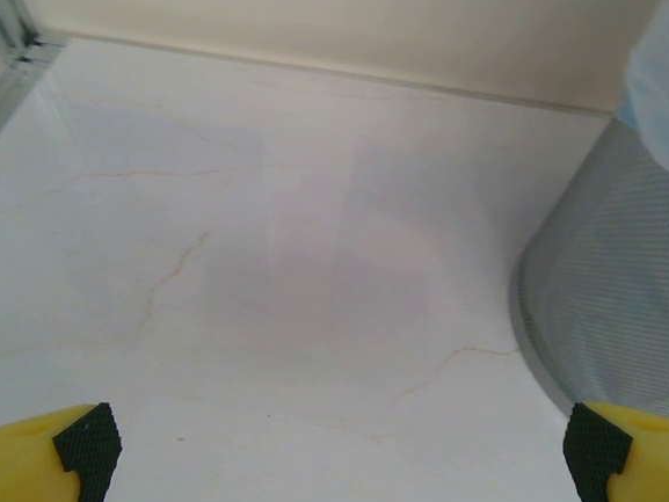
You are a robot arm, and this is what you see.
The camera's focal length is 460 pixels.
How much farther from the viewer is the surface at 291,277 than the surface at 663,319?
0.129 metres
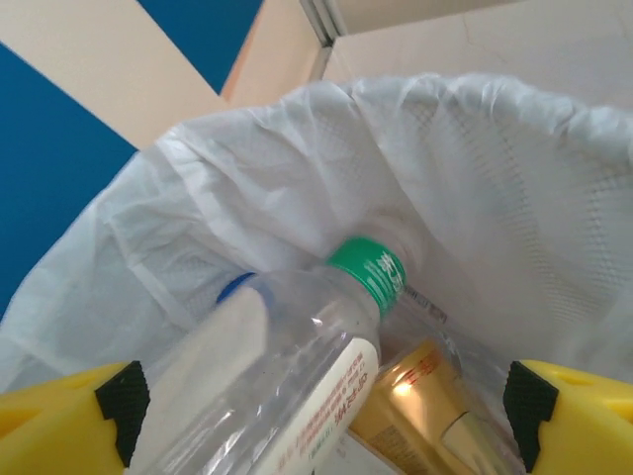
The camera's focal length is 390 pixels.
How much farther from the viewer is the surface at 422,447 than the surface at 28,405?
0.085 metres
